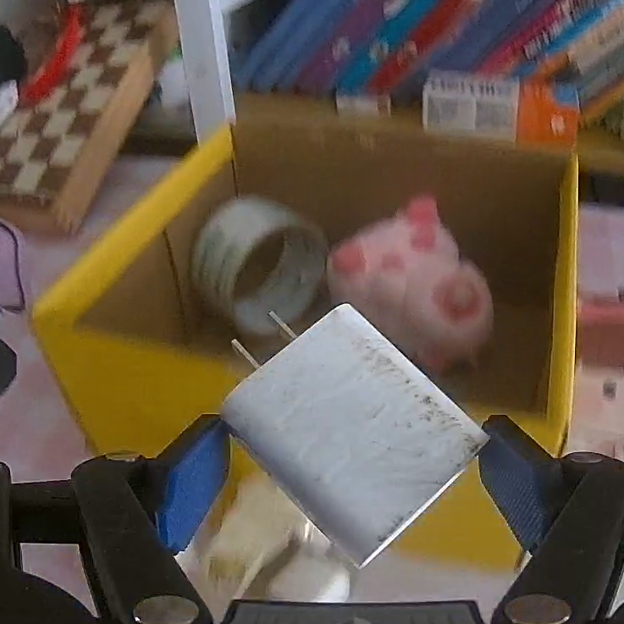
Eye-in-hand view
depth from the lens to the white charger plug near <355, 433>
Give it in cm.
13.1 cm.

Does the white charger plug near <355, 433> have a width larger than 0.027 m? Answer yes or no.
Yes.

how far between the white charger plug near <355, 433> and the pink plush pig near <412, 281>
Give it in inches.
9.5 in.

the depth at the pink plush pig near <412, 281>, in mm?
367 mm.

